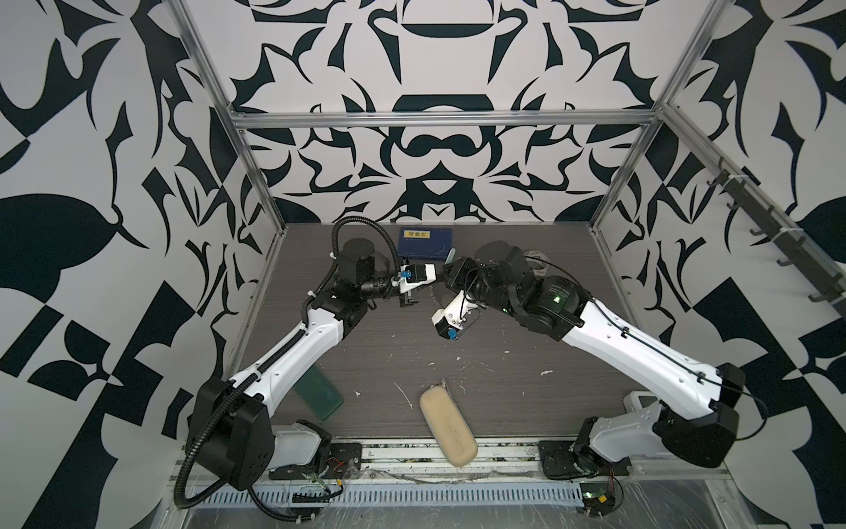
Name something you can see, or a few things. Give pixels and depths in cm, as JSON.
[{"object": "beige glasses case", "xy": [448, 425], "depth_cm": 76.6}]
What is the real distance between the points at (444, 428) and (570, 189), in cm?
86.9
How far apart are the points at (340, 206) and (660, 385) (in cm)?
105.6
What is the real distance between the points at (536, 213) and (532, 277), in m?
0.810
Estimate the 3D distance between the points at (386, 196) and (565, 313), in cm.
84.6
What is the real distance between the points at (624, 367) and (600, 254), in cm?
82.8
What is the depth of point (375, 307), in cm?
71.3
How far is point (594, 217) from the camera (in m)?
1.257
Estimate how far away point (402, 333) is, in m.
0.956
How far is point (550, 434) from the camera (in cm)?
79.7
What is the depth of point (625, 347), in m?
0.436
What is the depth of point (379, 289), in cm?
64.7
